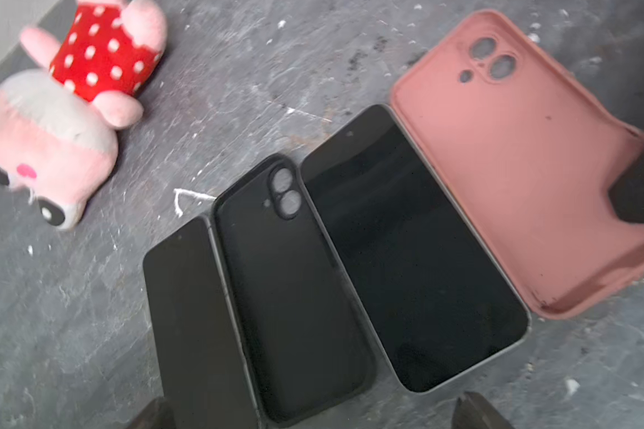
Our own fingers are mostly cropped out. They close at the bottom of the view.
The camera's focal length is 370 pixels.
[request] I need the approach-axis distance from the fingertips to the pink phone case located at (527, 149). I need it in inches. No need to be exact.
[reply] 5 in
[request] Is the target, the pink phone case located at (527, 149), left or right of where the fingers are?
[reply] Right
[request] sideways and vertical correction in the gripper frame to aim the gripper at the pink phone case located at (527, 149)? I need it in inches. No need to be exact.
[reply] Right by 4 in, up by 1 in
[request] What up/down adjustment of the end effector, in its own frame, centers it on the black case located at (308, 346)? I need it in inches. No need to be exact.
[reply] Down by 3 in
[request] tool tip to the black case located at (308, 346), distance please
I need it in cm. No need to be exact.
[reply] 13 cm
